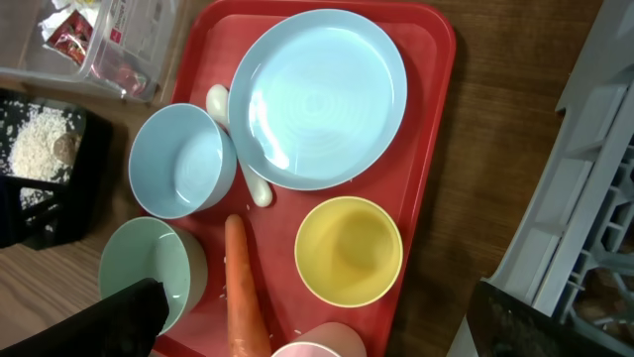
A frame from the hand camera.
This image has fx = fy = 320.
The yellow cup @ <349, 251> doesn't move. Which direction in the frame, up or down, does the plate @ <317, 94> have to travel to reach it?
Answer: down
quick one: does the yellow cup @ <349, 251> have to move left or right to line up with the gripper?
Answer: left
